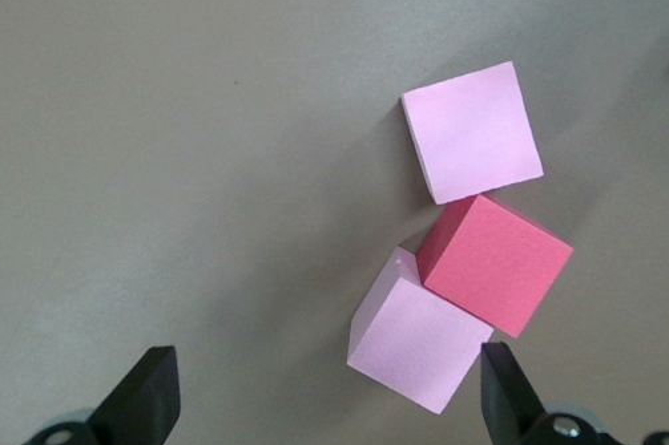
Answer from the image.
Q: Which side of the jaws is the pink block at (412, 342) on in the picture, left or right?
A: right
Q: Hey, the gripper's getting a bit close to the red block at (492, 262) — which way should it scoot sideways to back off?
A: left
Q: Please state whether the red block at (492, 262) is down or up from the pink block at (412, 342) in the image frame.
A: up
